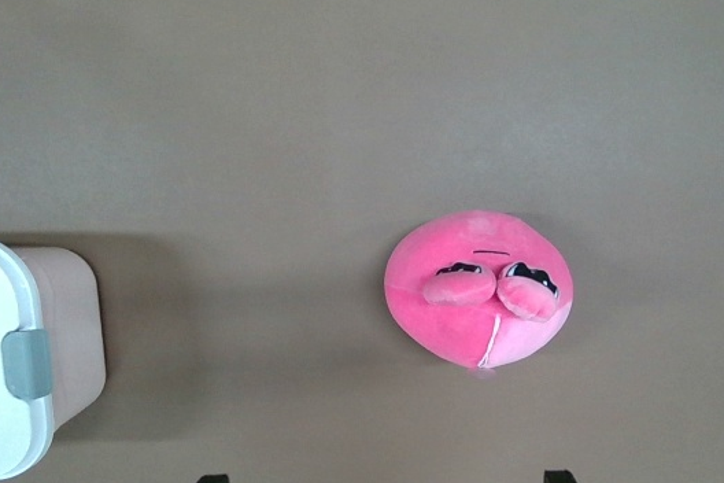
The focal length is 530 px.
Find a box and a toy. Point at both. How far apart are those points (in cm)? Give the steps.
Box: at (29, 362), depth ~ 41.5 cm
Toy: at (477, 287), depth ~ 43.6 cm
Gap in the image plane ~ 36.0 cm
Depth gap = 43.6 - 41.5 = 2.1 cm
Distance = sqrt(gap in the image plane**2 + depth gap**2) = sqrt(36.0**2 + 2.1**2) = 36.1 cm
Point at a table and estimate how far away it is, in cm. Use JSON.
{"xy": [392, 93], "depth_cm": 58.4}
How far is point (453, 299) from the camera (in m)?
0.447
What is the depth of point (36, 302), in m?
0.491
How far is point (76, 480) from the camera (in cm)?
67.4
